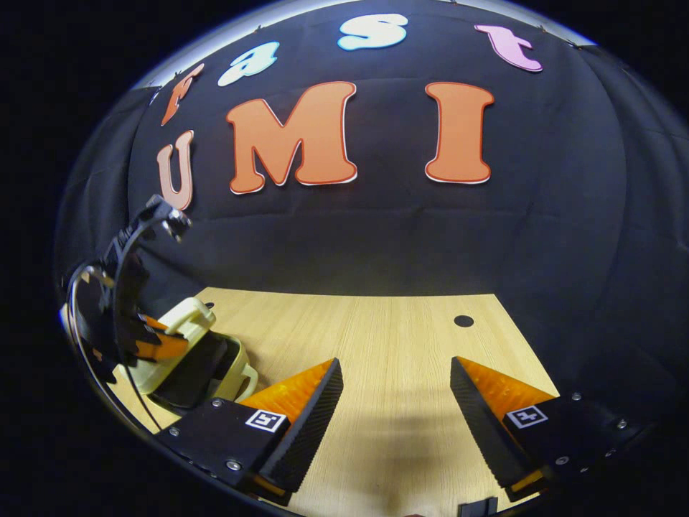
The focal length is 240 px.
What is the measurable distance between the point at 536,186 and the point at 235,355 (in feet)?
2.792

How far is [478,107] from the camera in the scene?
0.348 meters

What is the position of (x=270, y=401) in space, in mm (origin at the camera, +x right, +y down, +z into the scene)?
(-44, 82, 93)

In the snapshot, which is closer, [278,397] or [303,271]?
[278,397]

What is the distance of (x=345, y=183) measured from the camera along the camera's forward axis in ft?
1.699

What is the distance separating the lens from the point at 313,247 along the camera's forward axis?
63.2 centimetres

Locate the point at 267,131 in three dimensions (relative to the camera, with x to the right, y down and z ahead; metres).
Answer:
(-0.211, -0.354, 0.468)

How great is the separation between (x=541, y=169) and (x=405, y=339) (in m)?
0.611

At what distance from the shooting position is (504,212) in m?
0.472

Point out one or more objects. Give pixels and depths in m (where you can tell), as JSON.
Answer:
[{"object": "suitcase", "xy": [176, 334]}, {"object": "tabletop", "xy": [374, 337], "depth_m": 0.517}]

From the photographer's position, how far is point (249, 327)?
1.948 feet

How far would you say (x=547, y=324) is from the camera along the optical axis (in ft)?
1.657

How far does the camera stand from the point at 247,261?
2.304 feet

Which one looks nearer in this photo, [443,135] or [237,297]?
[443,135]

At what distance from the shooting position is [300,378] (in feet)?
0.398

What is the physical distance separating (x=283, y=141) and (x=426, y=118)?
0.335 metres

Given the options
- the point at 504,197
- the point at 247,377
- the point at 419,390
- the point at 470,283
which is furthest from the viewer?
the point at 470,283

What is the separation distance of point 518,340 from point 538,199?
1.391 ft
